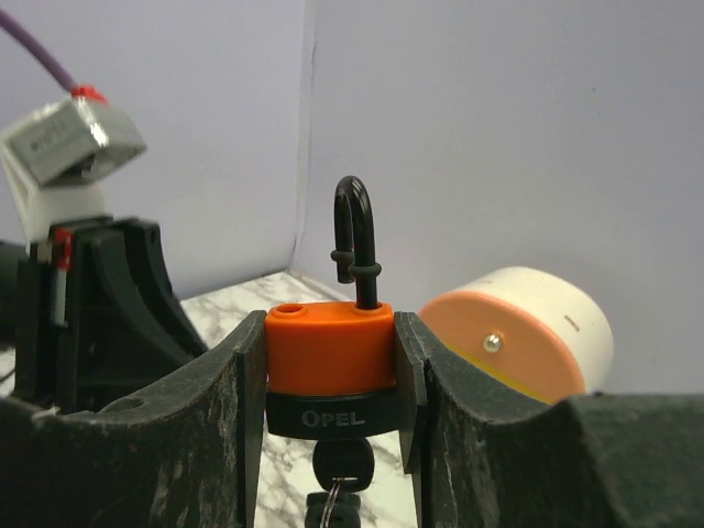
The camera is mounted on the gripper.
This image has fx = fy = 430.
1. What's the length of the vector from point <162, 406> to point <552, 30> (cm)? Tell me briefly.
Estimated: 70.0 cm.
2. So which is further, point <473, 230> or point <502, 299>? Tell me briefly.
Point <473, 230> is deeper.
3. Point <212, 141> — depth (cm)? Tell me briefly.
It's roughly 79.8 cm from the lens.
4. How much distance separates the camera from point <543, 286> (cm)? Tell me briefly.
Maybe 55.8 cm.
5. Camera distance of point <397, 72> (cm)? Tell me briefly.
It's 76.6 cm away.
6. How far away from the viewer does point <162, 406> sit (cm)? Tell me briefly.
7.2 cm from the camera.
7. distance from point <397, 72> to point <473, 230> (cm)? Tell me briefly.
Estimated: 31.2 cm.
